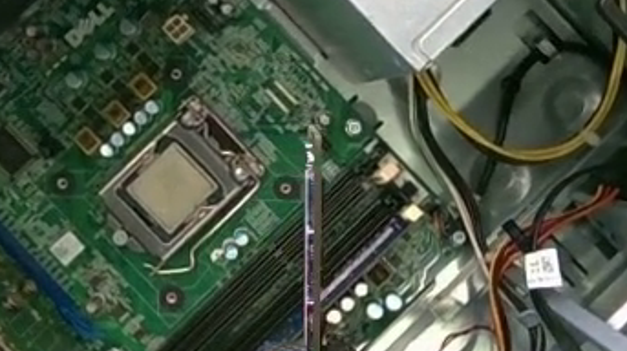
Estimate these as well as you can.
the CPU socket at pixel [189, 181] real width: 6.6 centimeters.
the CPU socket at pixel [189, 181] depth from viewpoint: 33.8 centimeters.
